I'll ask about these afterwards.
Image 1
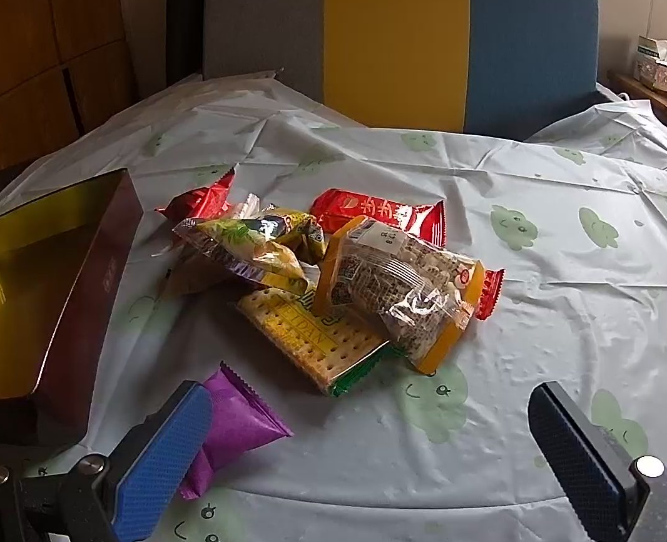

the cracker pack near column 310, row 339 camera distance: 211 mm
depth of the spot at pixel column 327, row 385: 189 mm
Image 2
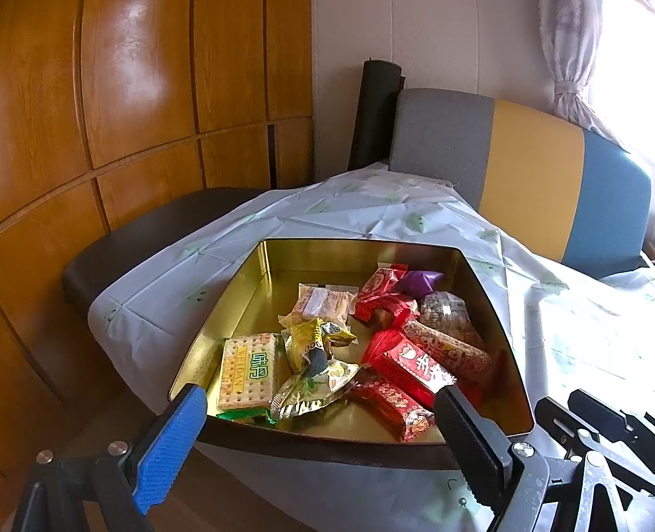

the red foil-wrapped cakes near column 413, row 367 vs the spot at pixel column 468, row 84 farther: the spot at pixel column 468, row 84
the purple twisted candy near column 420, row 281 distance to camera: 332 mm
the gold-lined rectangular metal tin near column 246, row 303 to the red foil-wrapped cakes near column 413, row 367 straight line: 214 mm
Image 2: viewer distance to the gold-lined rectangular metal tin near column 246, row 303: 348 mm
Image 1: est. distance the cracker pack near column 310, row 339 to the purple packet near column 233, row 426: 66 mm
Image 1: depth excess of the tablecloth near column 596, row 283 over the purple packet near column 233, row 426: 90 mm
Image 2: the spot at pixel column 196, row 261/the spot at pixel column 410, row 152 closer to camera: the spot at pixel column 196, row 261
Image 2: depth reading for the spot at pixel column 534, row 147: 789 mm
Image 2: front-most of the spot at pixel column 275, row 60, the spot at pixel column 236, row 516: the spot at pixel column 236, row 516
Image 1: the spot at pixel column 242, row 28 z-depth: 896 mm
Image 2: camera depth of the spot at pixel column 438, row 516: 140 mm
